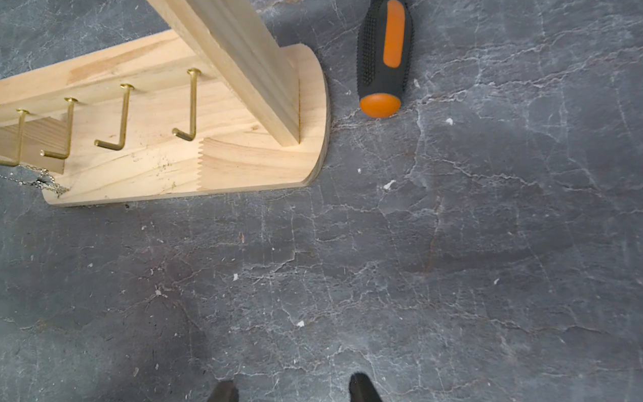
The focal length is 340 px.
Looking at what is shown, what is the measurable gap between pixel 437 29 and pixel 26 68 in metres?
0.386

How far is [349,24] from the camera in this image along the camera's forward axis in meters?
0.236

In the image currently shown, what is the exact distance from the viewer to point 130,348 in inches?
9.28

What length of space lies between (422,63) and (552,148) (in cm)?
8.4

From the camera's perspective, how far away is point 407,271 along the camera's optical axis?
0.198m

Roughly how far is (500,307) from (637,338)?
55 millimetres

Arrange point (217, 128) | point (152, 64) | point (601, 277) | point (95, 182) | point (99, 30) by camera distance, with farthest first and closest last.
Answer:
point (99, 30) → point (95, 182) → point (217, 128) → point (601, 277) → point (152, 64)

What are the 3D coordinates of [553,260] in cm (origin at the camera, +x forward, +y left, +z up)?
(18.2, -11.5, -2.9)

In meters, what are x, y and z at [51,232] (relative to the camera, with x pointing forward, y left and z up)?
(0.276, 0.238, -0.026)

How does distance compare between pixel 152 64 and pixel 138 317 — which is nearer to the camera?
pixel 152 64

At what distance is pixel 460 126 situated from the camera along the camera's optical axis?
0.674 ft

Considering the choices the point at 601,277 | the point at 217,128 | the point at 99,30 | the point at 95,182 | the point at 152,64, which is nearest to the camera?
the point at 152,64

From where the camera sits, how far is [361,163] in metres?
0.216

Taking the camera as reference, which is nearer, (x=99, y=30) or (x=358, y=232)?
(x=358, y=232)

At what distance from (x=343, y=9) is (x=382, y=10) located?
5.0 cm

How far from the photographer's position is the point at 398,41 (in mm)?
194

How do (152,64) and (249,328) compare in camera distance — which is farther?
(249,328)

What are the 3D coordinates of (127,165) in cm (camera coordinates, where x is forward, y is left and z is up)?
(25.3, 15.2, 2.6)

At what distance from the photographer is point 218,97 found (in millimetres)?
242

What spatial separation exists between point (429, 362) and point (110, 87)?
0.216m

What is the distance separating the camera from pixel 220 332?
220 mm

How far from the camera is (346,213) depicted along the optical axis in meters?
0.213

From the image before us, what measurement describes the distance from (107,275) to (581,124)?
1.060ft
